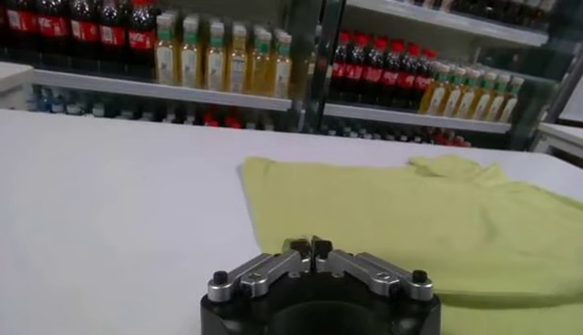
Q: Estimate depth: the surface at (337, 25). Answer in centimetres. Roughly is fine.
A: 86cm from the camera.
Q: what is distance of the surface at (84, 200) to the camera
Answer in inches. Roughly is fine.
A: Estimated at 11in.
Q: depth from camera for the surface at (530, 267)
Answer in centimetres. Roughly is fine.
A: I'd say 31cm.
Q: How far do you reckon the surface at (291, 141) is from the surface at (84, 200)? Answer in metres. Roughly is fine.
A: About 0.31m, straight-line.
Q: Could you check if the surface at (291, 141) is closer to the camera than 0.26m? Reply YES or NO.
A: NO
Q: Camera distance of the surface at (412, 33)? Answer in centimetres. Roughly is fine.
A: It's 134cm away.
